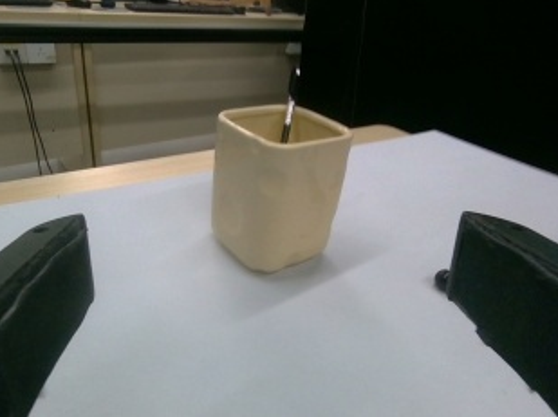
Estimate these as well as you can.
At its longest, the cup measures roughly fourteen centimetres.
